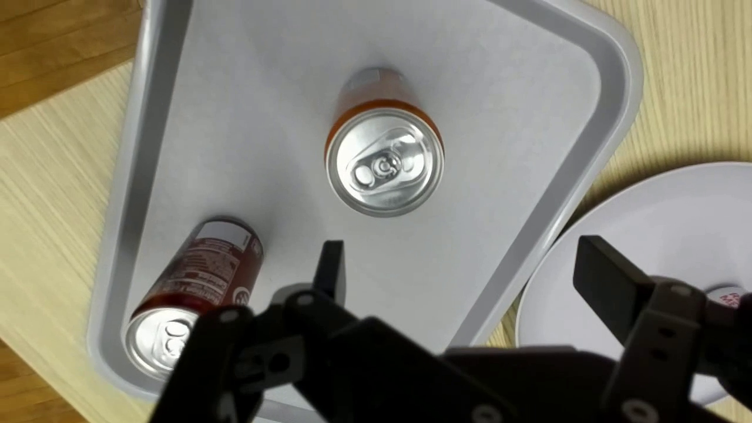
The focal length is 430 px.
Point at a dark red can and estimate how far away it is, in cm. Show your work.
Location: (205, 264)
Opposite edges: (142, 372), (249, 227)
Size in pixels = √((249 - 142)² + (372 - 227)²) = 180 px
Real size ≈ 11.2 cm
Distance from the camera = focal length × real size / size in pixels = 430 × 11.2 / 180 = 26.8 cm
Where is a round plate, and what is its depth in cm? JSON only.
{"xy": [663, 230], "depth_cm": 33.8}
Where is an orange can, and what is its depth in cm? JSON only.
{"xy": [385, 164], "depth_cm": 19.7}
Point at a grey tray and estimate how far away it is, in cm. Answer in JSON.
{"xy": [487, 147], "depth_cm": 30.3}
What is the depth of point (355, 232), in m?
0.33
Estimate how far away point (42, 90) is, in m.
0.99
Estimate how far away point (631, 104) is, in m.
0.28
